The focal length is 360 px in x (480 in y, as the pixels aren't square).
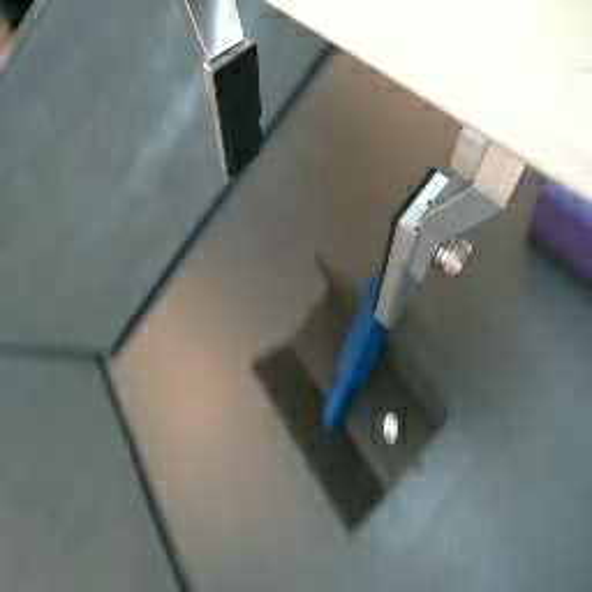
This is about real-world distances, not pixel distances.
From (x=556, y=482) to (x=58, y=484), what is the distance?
0.39 meters

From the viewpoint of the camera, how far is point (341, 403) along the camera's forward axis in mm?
261

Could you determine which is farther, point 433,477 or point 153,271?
point 153,271

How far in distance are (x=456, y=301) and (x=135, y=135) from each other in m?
0.32

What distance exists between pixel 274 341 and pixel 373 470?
0.12m

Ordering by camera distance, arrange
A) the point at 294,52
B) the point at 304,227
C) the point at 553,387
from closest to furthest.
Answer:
the point at 553,387 → the point at 304,227 → the point at 294,52

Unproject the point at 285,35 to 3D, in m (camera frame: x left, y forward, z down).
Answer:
(0.004, 0.362, -0.197)

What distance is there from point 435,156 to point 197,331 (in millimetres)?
253

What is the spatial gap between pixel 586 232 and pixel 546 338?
59 mm

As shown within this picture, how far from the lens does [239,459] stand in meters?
0.32

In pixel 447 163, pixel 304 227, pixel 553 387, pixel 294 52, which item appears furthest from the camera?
pixel 294 52

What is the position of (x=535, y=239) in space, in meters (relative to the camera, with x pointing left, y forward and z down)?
(-0.180, 0.262, -0.031)

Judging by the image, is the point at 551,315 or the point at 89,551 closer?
the point at 551,315

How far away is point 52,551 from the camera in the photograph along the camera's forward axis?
0.30m

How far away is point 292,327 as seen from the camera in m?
0.32

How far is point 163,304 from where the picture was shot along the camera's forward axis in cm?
39.0

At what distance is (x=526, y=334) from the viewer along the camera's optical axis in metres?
0.25

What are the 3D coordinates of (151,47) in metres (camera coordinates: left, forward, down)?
(0.135, 0.349, -0.182)

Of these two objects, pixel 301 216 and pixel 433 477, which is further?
pixel 301 216

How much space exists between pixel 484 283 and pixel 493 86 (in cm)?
23.8

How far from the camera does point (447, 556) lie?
24.2 cm

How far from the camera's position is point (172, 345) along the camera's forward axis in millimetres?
372

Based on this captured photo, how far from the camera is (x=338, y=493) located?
24.5 centimetres
